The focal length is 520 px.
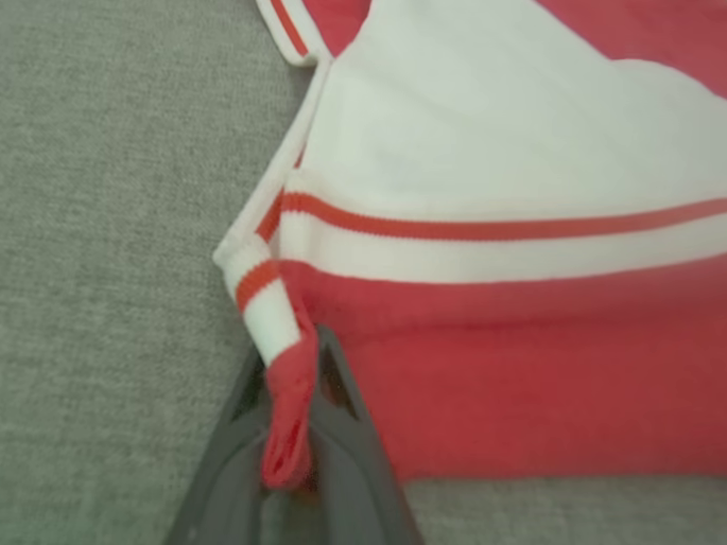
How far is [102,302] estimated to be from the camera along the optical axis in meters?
0.09

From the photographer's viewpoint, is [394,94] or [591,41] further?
[591,41]

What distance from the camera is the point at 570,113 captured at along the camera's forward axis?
165 millimetres

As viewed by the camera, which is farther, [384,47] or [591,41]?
[591,41]

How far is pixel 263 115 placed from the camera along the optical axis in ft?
0.44

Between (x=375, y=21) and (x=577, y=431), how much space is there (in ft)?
0.43

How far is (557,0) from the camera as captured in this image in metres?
0.21

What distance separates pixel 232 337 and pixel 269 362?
1.5cm

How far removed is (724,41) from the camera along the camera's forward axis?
0.728 ft

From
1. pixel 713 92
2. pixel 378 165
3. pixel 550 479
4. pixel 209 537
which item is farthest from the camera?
pixel 713 92

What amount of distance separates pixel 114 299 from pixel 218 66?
77 mm

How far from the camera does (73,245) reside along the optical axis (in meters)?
0.10

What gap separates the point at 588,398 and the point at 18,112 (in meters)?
0.14

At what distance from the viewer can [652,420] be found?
112 mm

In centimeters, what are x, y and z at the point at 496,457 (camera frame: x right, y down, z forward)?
(2.5, 3.5, 9.9)

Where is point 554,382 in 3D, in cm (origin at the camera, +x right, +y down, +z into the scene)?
(3.8, 2.2, 10.9)

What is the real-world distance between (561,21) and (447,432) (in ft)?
0.54

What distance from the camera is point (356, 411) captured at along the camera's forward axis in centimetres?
8.2

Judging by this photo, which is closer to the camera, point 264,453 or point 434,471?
point 264,453

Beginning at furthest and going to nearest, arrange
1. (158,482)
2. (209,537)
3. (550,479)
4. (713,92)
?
1. (713,92)
2. (550,479)
3. (158,482)
4. (209,537)

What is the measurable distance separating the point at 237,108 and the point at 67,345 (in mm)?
75

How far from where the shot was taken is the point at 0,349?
0.276ft

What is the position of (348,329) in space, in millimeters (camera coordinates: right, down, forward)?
(-3, 11, 103)
